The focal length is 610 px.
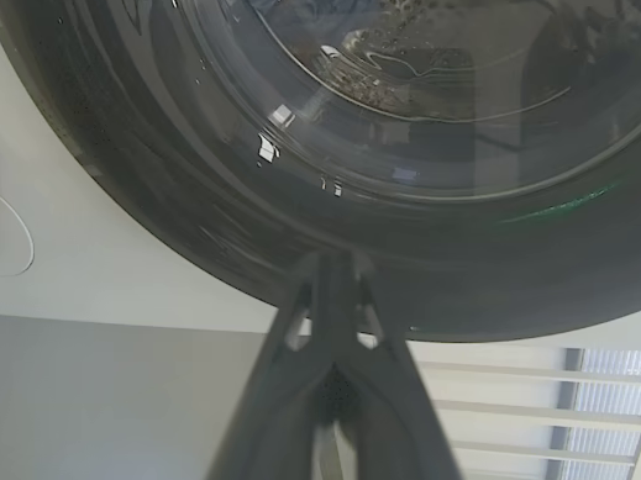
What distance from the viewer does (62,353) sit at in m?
0.68

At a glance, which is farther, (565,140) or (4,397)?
(4,397)

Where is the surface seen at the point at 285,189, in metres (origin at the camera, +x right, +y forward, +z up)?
(-0.020, 0.359, 0.030)

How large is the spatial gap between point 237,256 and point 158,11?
0.485 feet

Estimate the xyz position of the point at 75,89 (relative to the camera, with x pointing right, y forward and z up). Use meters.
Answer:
(-0.129, 0.317, 0.079)

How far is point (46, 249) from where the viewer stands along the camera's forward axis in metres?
0.47

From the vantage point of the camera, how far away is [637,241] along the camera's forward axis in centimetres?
32.6

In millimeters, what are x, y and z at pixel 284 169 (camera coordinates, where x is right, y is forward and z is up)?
(-21, 359, 42)

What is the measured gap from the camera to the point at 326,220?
36.3 cm

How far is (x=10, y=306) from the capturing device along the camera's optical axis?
531 millimetres

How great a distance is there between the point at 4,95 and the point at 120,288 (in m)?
0.17

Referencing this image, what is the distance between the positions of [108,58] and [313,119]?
121 millimetres

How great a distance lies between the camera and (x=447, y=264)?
1.177ft

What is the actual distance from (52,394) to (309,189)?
0.46 meters

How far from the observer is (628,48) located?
298 millimetres

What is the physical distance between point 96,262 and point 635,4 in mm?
401

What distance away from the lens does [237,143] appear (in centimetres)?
35.1

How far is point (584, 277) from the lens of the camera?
1.135 feet

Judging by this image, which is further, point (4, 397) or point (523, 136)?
point (4, 397)

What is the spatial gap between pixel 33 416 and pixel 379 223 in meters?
0.46
